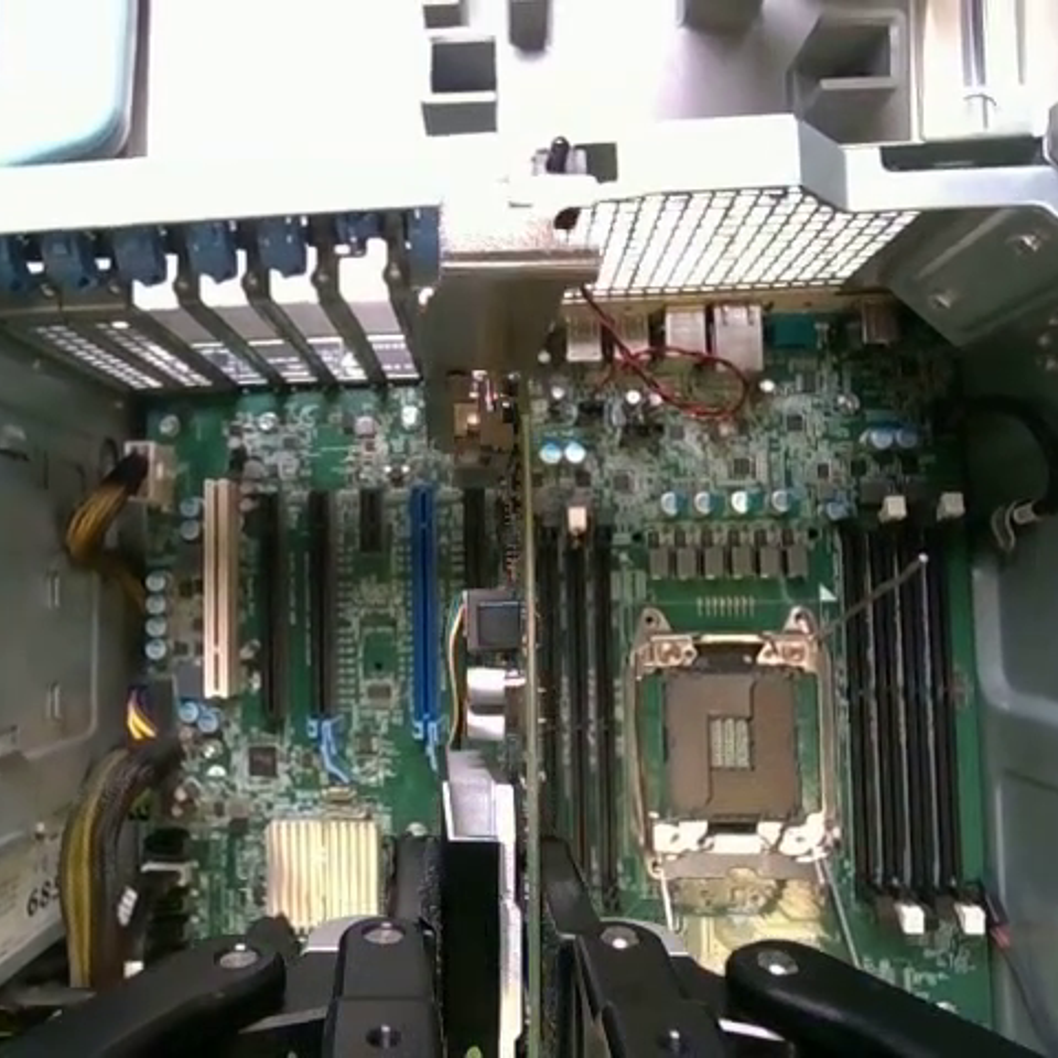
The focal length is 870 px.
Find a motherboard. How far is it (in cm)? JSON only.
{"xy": [754, 660], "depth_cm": 33.0}
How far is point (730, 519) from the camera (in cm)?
33.6
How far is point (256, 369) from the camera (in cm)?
32.8
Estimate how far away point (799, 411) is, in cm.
33.6
